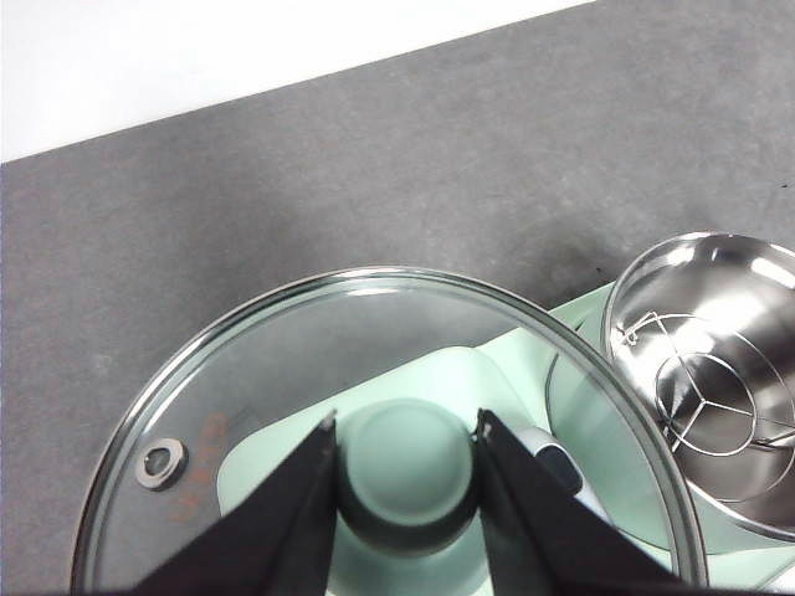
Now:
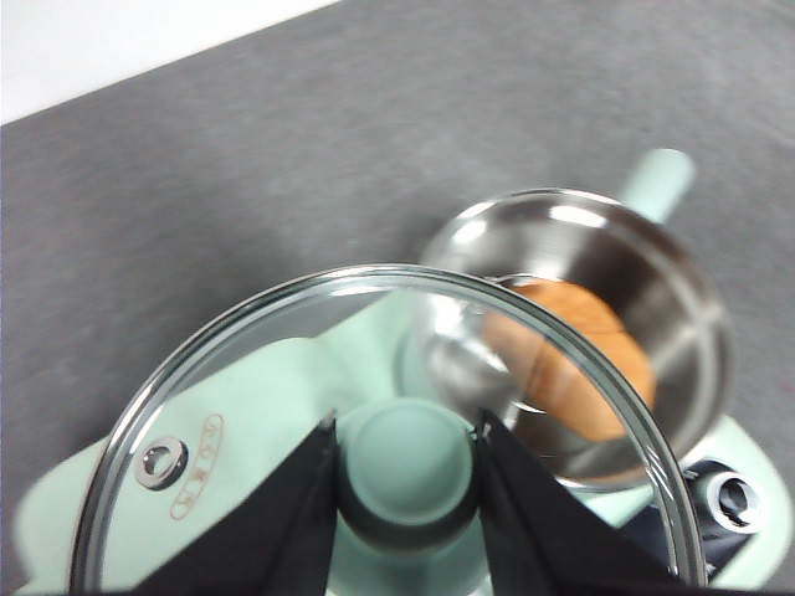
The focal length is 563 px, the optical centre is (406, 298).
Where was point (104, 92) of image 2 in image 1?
[268, 95]
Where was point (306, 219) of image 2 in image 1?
[447, 234]
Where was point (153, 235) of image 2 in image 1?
[306, 233]
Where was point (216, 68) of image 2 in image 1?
[370, 83]
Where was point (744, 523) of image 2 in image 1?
out of view
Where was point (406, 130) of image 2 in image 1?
[547, 160]
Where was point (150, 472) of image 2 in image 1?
moved
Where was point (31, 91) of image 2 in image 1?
[206, 86]
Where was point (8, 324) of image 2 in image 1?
[171, 300]
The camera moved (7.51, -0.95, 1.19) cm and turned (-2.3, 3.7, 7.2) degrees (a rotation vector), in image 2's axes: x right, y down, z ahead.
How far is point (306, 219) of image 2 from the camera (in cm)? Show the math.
In image 1: (447, 234)
Lens distortion: small
With the camera's turn undone = (447, 234) rotated by (2.3, -3.7, -7.2) degrees = (401, 209)
Parallax in x = 401 - 306 = 95 px
Pixels from centre = 401 - 406 = -5 px
Depth = (focal length × move right - pixels from centre × move ahead) / parallax = (563 × 7.51 - (-5) × 1.19) / 95 = (4228.13 - (-5.95)) / 95 = 4234.08 / 95 = 44.6 cm
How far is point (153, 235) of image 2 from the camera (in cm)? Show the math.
In image 1: (306, 233)
Lens distortion: small
With the camera's turn undone = (306, 233) rotated by (2.3, -3.7, -7.2) degrees = (259, 225)
Parallax in x = 259 - 153 = 106 px
Pixels from centre = 259 - 406 = -147 px
Depth = (focal length × move right - pixels from centre × move ahead) / parallax = (563 × 7.51 - (-147) × 1.19) / 106 = (4228.13 - (-174.93)) / 106 = 4403.06 / 106 = 41.5 cm
